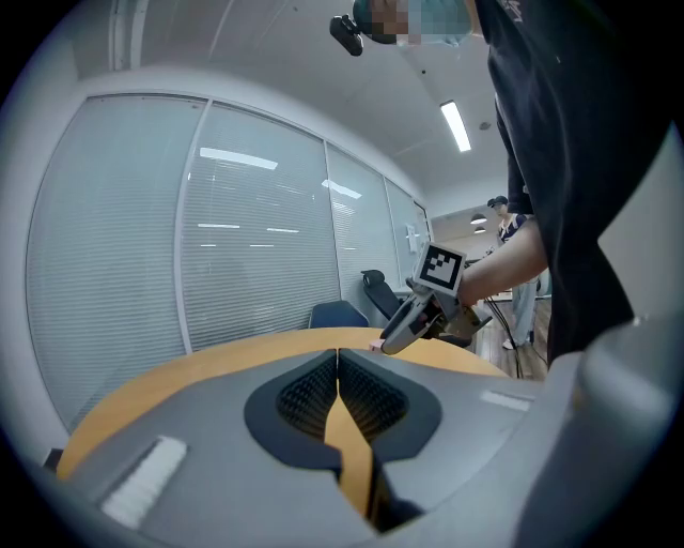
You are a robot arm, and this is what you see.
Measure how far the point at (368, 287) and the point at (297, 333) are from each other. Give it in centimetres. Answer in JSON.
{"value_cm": 73.7}

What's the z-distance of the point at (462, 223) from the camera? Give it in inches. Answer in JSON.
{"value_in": 129.2}

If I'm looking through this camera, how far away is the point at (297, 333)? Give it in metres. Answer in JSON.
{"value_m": 0.740}

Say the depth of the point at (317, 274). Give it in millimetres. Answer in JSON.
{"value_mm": 1203}

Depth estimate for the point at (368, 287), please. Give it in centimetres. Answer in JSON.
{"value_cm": 130.5}

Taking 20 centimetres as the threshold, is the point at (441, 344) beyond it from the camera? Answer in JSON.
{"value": true}

